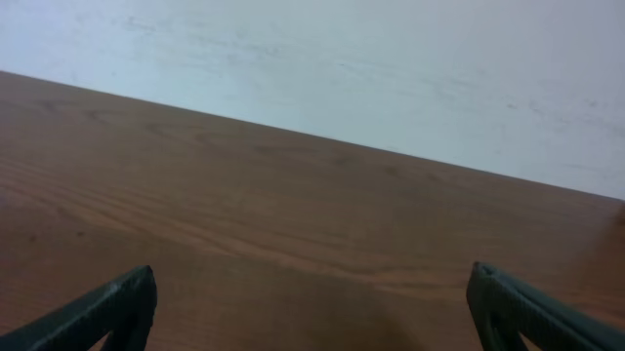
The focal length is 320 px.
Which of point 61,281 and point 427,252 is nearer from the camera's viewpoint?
point 61,281

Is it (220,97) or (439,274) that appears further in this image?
(220,97)

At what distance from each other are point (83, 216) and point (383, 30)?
48.2 cm

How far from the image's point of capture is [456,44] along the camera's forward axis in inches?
19.54

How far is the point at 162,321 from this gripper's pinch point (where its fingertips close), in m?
0.213

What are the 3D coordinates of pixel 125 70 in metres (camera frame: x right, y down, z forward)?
(-0.355, -0.200, 0.606)

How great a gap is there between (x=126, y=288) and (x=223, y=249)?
0.833ft

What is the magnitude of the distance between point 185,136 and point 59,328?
49.4cm

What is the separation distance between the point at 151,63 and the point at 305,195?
406 millimetres

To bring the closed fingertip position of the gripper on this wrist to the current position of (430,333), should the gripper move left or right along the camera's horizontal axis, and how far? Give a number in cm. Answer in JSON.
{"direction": "right", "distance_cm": 10.8}

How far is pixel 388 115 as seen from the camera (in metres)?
0.566

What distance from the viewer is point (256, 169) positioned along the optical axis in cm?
47.3

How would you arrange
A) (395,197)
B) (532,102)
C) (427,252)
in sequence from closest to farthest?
(427,252), (395,197), (532,102)

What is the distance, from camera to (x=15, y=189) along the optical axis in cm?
35.3

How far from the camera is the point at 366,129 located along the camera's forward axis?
58.5 centimetres

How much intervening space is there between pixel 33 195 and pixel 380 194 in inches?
16.87

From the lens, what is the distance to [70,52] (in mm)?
607

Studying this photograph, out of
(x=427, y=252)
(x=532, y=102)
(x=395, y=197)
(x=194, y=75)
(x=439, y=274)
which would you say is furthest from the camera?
(x=194, y=75)

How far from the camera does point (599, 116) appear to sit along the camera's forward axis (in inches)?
20.16

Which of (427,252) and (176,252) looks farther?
(427,252)

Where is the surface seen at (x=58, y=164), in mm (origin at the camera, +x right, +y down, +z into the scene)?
(-324, -13, 404)

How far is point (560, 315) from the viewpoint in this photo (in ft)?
0.213

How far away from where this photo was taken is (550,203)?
1.733 feet

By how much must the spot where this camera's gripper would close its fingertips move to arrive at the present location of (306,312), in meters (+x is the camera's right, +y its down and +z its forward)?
(-0.003, 0.088, 0.185)

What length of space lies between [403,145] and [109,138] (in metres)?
0.491

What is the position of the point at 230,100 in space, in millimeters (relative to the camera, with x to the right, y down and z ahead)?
(-149, -139, 601)

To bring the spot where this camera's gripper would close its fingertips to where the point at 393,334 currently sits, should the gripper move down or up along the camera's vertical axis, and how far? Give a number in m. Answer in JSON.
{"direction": "down", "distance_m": 0.106}
